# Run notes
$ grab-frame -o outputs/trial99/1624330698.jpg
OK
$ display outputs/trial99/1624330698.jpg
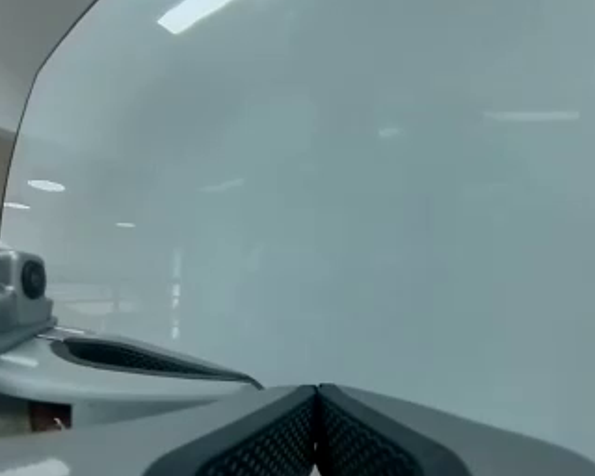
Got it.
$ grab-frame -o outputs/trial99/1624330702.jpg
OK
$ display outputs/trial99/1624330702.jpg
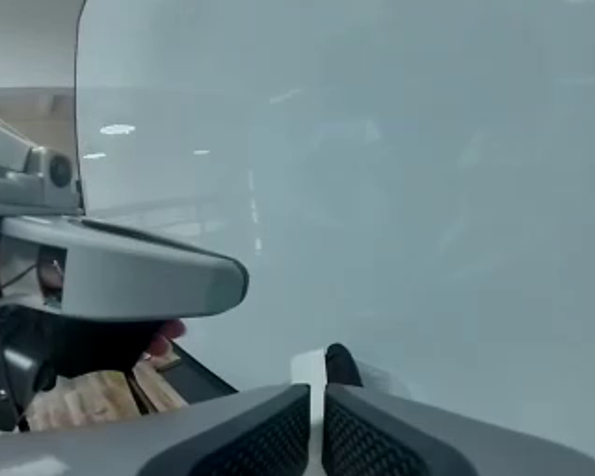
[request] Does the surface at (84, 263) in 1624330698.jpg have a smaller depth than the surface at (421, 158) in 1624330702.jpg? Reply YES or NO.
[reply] NO
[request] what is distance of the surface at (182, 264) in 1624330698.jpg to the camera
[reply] 22.4 cm
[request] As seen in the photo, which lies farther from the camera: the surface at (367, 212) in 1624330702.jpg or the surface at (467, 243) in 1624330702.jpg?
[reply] The surface at (367, 212) in 1624330702.jpg
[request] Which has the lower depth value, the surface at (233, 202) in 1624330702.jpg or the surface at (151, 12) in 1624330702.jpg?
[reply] The surface at (233, 202) in 1624330702.jpg
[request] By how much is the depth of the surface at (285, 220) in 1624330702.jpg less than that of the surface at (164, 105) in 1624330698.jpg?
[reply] 4.5 cm
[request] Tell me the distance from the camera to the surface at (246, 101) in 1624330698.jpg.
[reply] 20.8 cm
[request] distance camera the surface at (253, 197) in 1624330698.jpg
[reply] 19.6 cm
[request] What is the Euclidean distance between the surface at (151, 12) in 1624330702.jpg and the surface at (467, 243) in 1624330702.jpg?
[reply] 46.8 cm
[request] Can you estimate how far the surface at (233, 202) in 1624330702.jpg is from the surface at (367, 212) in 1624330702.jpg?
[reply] 13.8 cm
